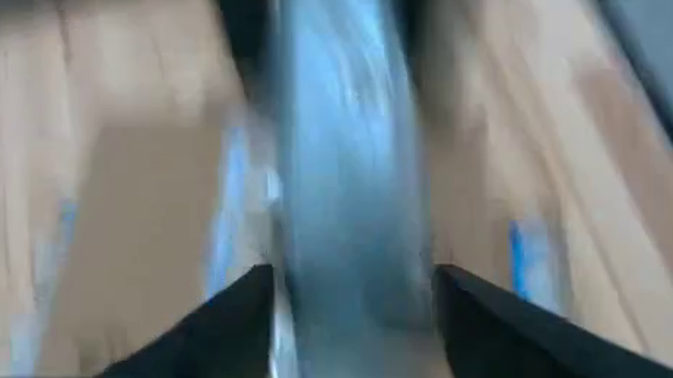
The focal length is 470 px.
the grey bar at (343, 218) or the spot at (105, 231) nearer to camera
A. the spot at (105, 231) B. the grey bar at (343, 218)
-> B. the grey bar at (343, 218)
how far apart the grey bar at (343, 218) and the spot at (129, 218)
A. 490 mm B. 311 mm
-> B. 311 mm
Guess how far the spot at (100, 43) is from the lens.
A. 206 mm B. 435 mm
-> B. 435 mm
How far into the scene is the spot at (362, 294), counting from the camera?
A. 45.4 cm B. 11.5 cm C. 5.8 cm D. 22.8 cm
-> B. 11.5 cm
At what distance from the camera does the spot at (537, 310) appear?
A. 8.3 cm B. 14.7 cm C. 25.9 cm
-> A. 8.3 cm
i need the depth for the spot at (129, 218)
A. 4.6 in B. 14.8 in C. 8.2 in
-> B. 14.8 in
